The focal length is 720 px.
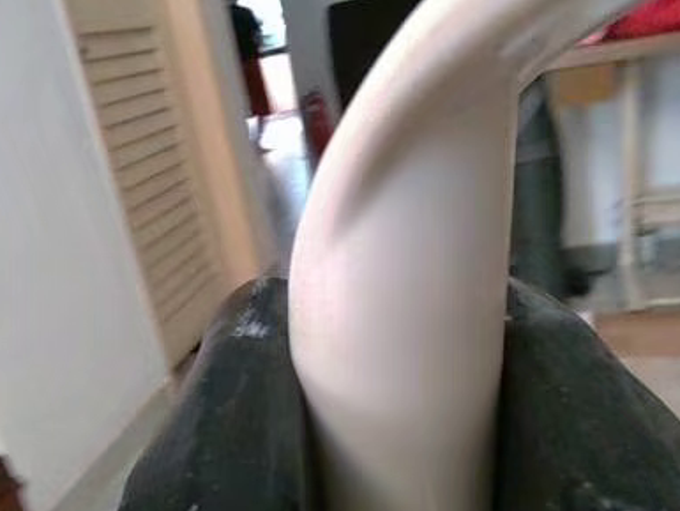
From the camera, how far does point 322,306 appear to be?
0.210ft

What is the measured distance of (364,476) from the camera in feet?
0.226

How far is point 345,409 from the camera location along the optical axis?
66mm

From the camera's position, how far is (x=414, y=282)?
0.062 m

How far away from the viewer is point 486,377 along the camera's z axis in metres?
0.067

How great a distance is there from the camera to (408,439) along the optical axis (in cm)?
6.7

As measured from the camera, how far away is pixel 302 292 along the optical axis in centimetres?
6.5

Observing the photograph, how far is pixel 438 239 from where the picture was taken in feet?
0.202

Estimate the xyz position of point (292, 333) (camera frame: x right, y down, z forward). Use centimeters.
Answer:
(-0.5, 0.8, 6.9)

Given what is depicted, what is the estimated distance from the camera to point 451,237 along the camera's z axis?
2.44 inches

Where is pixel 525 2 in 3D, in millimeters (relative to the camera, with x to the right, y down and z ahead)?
(22, -31, 90)

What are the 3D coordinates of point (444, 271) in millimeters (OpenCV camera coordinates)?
(9, 1, 62)
